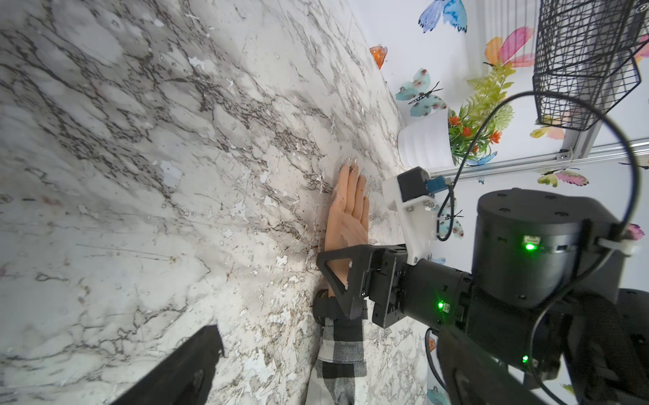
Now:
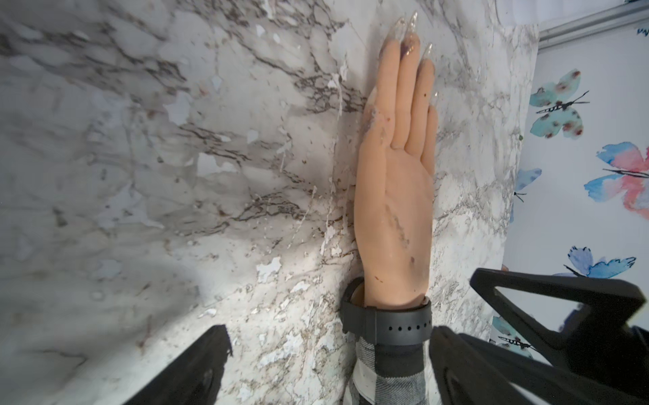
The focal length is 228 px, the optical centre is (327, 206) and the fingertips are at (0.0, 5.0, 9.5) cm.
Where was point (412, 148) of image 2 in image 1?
[355, 215]
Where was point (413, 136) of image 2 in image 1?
[356, 208]
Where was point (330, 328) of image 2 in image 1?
[306, 317]
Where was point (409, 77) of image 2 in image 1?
[353, 181]
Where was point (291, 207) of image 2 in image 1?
[295, 231]
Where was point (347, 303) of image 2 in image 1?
[318, 298]
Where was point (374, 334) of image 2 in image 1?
[333, 313]
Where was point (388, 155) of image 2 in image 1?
[342, 214]
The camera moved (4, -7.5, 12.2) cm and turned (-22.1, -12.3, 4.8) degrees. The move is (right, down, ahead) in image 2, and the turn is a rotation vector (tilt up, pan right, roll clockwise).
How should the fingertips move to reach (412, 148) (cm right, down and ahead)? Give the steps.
Same point in image 1: (355, 215)
Lens distortion: small, but non-square pixels can throw off triangulation
Depth by eye ~ 17.4 cm
Right of the camera ~ 6.5 cm
Down from the camera ~ -4.2 cm
From the fingertips = (right, down, depth) - fingertips = (6.5, -4.2, 17.4) - (0.0, 5.0, 9.5) = (6.5, -9.2, 7.9) cm
If I closed now, would that point be between the fingertips? no
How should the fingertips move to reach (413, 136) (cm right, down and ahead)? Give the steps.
Same point in image 1: (356, 208)
Lens distortion: small, but non-square pixels can throw off triangulation
Depth by eye ~ 17.5 cm
Right of the camera ~ 6.6 cm
Down from the camera ~ -5.1 cm
From the fingertips = (right, down, depth) - fingertips = (6.6, -5.1, 17.5) - (0.0, 5.0, 9.5) = (6.6, -10.1, 8.0) cm
If I closed now, would that point be between the fingertips? no
